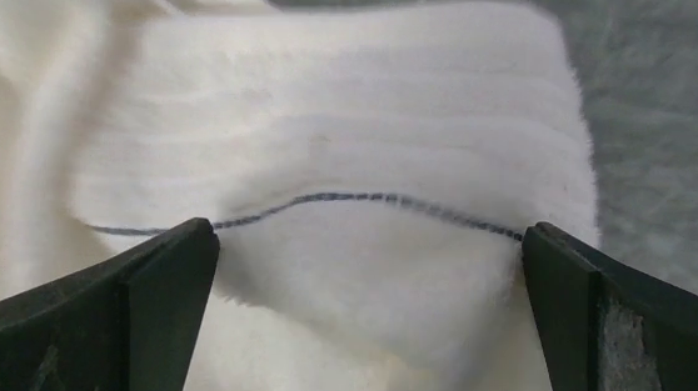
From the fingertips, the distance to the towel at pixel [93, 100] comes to 9.6 cm.
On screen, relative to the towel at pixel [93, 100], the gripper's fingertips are lower.
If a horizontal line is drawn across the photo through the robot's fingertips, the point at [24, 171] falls above it.
